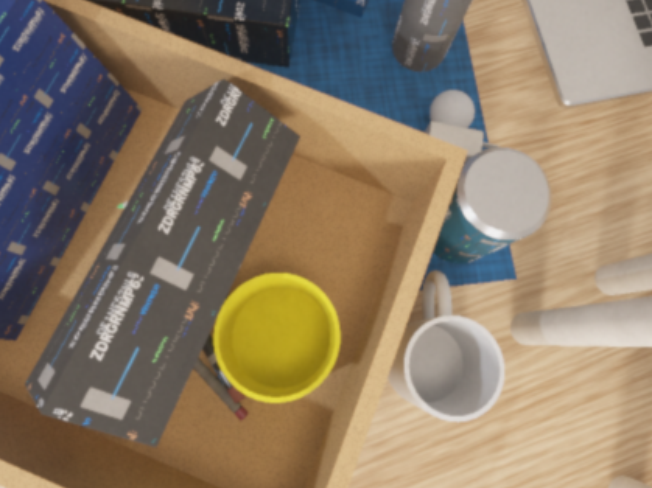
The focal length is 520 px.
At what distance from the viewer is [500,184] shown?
35.2 centimetres

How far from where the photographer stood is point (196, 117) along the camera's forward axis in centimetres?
33.5

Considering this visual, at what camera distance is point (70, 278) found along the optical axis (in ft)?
1.462

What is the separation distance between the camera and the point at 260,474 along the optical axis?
42.6cm

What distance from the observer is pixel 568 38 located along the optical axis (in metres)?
0.500

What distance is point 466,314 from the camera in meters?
0.459

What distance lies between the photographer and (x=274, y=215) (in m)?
0.463

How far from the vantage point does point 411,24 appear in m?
0.433

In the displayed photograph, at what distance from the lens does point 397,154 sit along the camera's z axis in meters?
0.382

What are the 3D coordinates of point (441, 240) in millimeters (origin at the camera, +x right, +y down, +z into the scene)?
(94, -4, 422)

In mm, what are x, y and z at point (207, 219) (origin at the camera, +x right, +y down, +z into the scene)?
(-74, -16, 328)

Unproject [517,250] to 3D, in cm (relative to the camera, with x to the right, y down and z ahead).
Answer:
(17.3, 0.5, 47.1)
